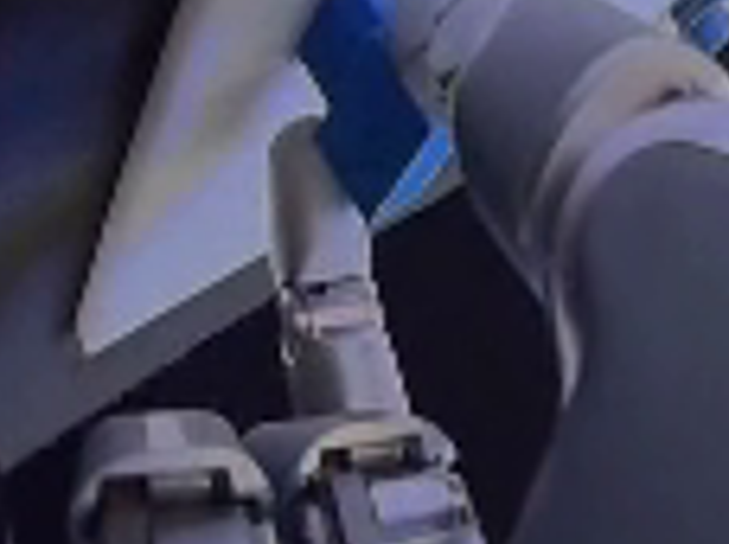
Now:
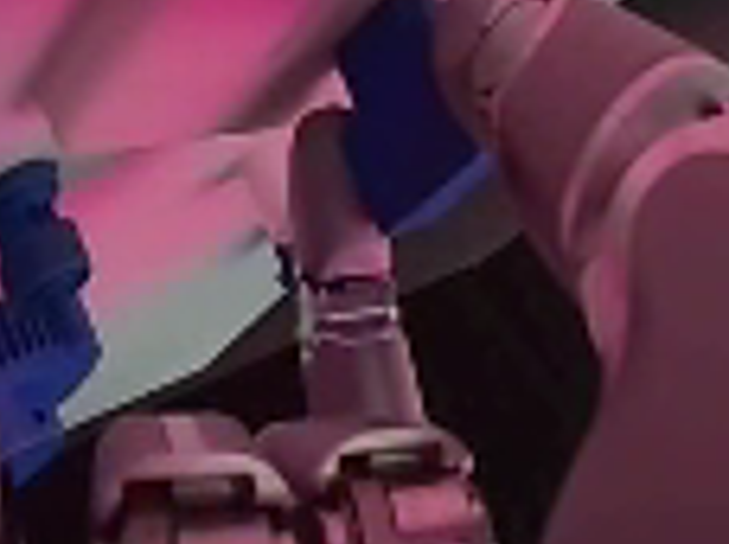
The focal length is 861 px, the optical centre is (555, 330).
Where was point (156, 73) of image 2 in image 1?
out of view
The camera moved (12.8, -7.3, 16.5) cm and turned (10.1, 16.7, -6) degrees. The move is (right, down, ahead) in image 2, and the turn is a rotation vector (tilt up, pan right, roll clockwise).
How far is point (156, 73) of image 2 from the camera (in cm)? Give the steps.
Match in image 1: out of view, so can't triangulate
Depth ≈ 10.7 cm
